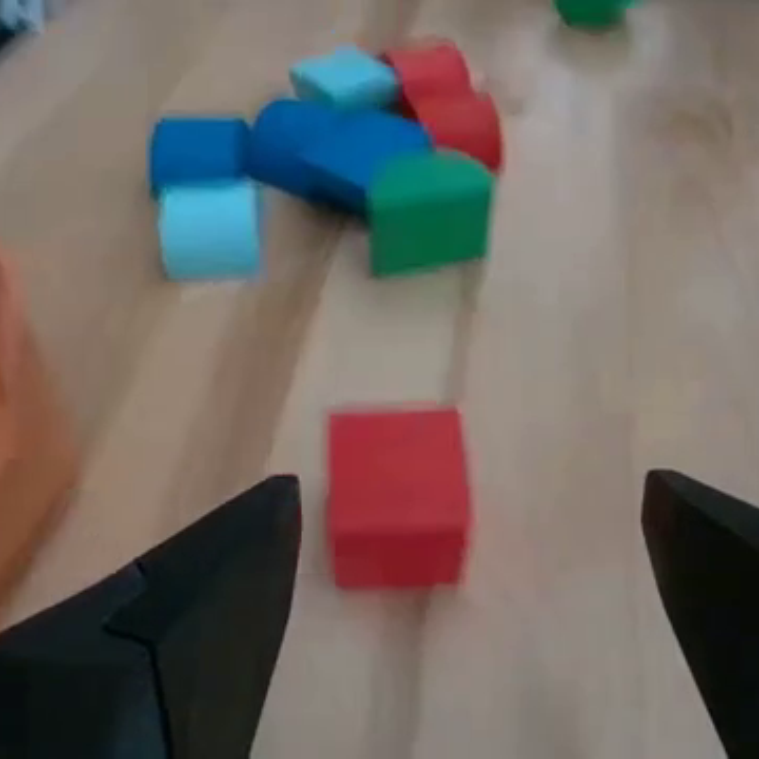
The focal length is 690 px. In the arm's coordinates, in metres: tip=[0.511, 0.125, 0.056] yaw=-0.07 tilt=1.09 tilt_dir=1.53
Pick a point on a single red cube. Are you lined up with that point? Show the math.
Single red cube: pixel (397, 496)
Going straight down, the gripper lands at: (468, 632)
Error right in the image: about -0.014 m
Error up in the image: about 0.016 m
Image right, in the arm's axes = (cos(yaw), sin(yaw)) = (cos(-0.07), sin(-0.07)) = (0.998, -0.070)
Image up, in the arm's axes = (-sin(yaw), cos(yaw)) = (0.070, 0.998)
Move = error right * image right + error up * image up = -0.014 * (0.998, -0.070) + 0.016 * (0.070, 0.998) = (-0.013, 0.017) m
Goal = tip + move = (0.511, 0.125) + (-0.013, 0.017) = (0.498, 0.142) m
Distance to move = sqrt((-0.013)^2 + 0.017^2) = 0.021 m
Lined up (within 0.02 m)? 0.021 >= 0.02, so no
